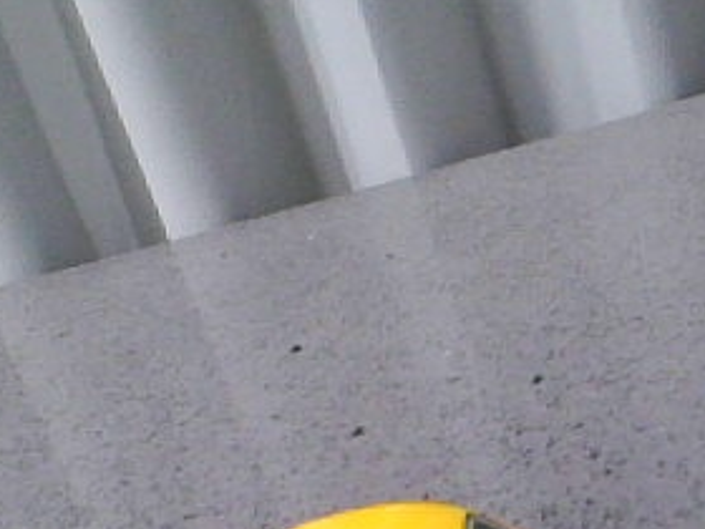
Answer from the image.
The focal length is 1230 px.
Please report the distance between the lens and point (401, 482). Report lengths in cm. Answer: Depth: 35.1 centimeters.
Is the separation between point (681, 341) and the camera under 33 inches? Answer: yes
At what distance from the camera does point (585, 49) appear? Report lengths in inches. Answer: Around 25.4 inches.
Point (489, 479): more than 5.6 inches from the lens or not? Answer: yes
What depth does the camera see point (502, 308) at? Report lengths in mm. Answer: 446 millimeters.
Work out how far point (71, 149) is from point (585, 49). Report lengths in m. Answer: About 0.295 meters, straight-line.
